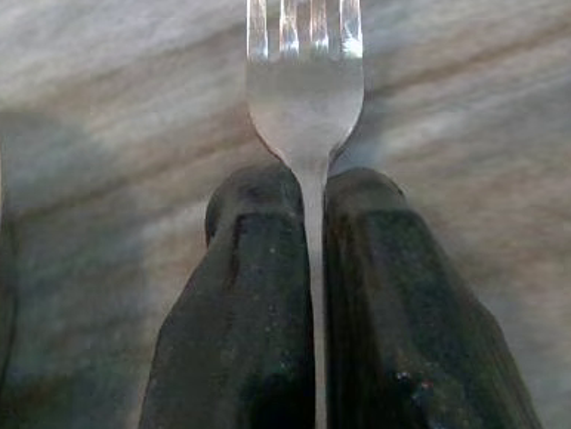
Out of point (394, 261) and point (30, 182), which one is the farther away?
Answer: point (30, 182)
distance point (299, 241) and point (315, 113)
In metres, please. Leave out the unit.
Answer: 0.046
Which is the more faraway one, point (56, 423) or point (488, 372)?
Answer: point (56, 423)
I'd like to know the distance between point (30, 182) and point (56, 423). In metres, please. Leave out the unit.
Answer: 0.059
